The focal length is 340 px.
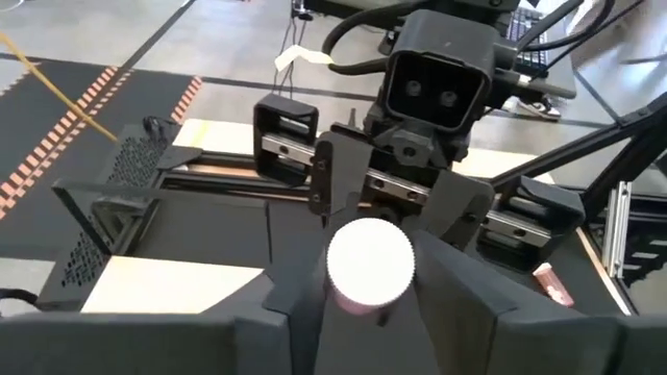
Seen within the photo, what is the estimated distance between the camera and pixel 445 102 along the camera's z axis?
17.5 centimetres

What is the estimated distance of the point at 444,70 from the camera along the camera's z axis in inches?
6.32

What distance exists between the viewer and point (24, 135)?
1.747 m

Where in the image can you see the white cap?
[371,264]

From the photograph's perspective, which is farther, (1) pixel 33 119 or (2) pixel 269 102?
(1) pixel 33 119

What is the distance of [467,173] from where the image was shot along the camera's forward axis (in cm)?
65.3

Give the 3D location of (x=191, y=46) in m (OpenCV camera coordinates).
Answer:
(-1.121, -1.120, 2.595)

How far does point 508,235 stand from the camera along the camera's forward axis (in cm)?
19.5

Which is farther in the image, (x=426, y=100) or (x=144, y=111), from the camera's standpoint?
(x=144, y=111)

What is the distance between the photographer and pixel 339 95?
93.93 inches

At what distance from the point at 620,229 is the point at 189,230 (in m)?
0.671

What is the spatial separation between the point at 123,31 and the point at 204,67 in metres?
0.856

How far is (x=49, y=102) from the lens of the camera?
194.5 centimetres

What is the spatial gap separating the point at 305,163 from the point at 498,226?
120mm

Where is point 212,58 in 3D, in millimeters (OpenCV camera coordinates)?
(-920, -982, 2493)

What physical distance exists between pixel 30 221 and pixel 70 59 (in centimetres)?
145.5

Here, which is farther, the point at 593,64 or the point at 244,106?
the point at 593,64

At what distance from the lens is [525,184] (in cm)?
18.2
